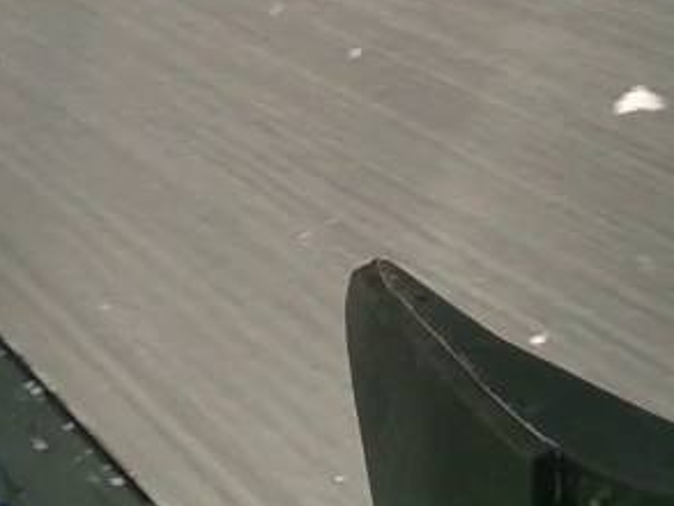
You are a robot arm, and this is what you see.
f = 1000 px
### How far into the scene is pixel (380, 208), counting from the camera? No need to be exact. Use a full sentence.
Relative to the camera, pixel (380, 208) sits at a depth of 29 cm.

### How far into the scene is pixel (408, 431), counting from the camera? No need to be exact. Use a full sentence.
Relative to the camera, pixel (408, 431) sits at a depth of 11 cm.

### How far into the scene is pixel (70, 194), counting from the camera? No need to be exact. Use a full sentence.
Relative to the camera, pixel (70, 194) sits at a depth of 38 cm.

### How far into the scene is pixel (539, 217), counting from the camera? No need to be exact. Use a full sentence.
Relative to the camera, pixel (539, 217) sits at a depth of 26 cm.

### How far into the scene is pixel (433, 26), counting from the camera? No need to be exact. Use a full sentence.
Relative to the camera, pixel (433, 26) sits at a depth of 28 cm.

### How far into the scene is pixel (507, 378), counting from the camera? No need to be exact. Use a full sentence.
Relative to the camera, pixel (507, 378) sits at a depth of 10 cm.

